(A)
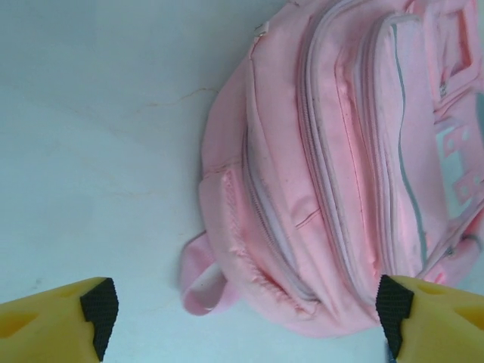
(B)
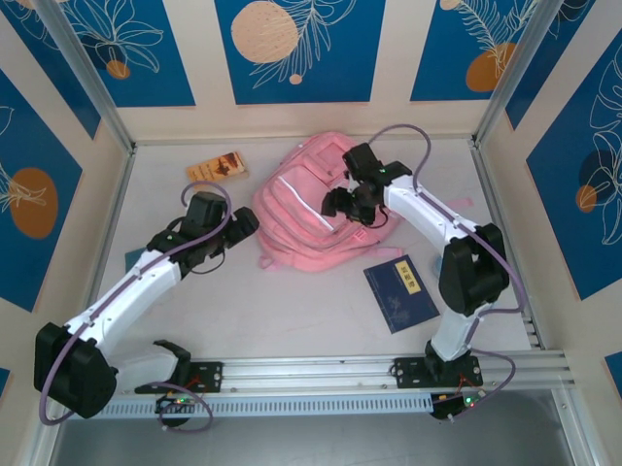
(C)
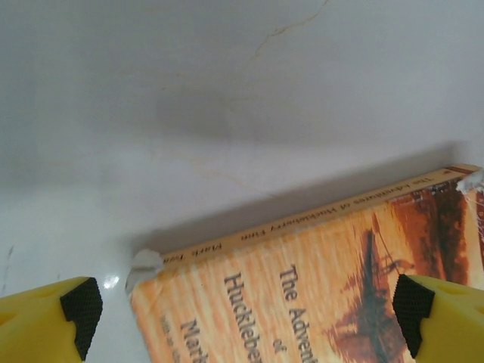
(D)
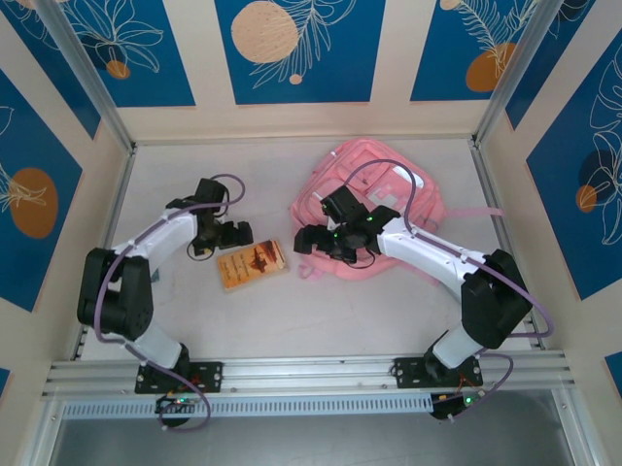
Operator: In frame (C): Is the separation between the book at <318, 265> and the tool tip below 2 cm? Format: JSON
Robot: {"result": false}
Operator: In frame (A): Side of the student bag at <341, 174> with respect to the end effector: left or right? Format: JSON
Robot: {"result": "right"}
